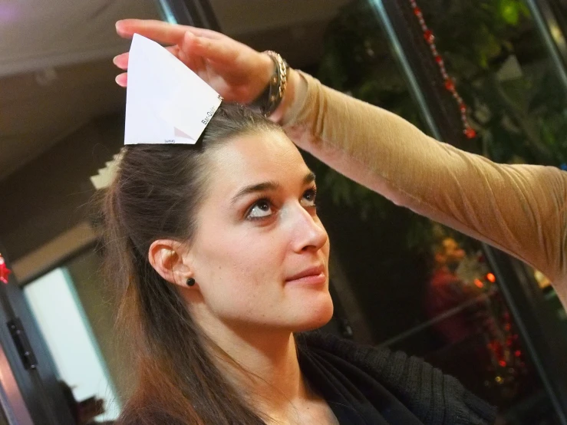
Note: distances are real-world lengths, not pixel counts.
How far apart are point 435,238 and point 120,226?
67.0 inches

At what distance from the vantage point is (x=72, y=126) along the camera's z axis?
89.1 inches

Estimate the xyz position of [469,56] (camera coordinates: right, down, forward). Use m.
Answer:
(0.74, -0.62, 2.53)

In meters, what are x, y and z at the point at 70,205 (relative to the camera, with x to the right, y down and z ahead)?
(-0.73, -0.03, 2.19)

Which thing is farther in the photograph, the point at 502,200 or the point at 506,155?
the point at 506,155

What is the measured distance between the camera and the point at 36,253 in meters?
2.14

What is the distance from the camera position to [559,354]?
2.42 metres

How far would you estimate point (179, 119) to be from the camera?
3.52ft

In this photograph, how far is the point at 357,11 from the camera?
255 centimetres

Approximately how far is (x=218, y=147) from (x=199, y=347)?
0.34 meters

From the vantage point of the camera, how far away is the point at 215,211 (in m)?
1.05

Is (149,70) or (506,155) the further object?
(506,155)

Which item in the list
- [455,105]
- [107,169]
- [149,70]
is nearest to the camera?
[149,70]

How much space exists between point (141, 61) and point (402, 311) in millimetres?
1842

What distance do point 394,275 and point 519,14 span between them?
1152mm

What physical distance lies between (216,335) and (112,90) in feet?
4.74

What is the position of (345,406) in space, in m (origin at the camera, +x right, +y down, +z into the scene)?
(0.11, 0.35, 1.14)

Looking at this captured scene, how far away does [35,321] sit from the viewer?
2.07 meters

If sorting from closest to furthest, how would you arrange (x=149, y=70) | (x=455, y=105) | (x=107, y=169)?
(x=149, y=70) < (x=107, y=169) < (x=455, y=105)

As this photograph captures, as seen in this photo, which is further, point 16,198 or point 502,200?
point 16,198

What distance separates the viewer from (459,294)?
266 centimetres

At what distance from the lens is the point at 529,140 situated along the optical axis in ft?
8.27

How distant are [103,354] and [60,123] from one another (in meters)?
0.82
